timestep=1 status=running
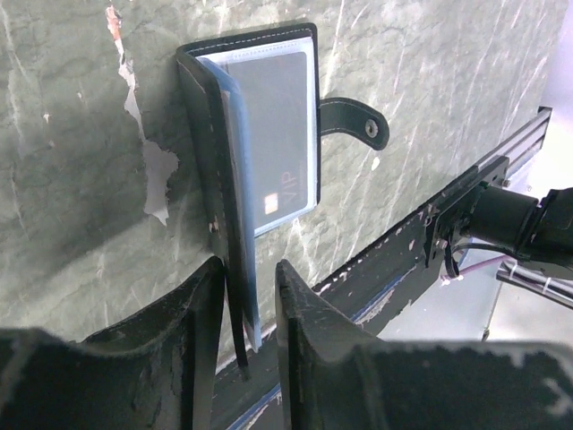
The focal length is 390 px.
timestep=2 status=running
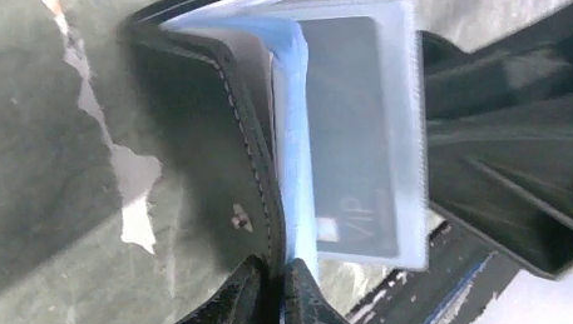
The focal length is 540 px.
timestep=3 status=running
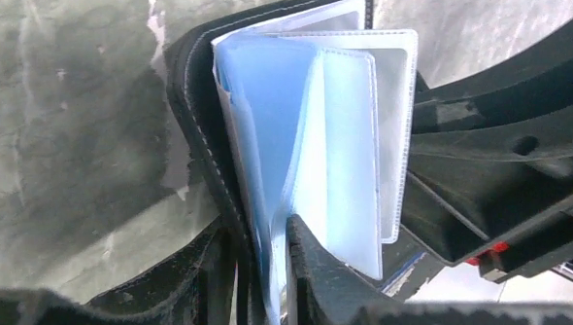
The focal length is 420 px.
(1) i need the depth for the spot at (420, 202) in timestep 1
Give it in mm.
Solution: 381 mm
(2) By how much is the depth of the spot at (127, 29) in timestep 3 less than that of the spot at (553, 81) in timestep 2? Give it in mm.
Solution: 47 mm
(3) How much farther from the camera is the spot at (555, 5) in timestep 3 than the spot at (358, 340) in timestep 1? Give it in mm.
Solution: 341 mm
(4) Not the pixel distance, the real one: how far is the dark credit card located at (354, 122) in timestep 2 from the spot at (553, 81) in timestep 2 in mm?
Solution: 71 mm
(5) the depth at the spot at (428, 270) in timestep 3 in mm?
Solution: 413 mm
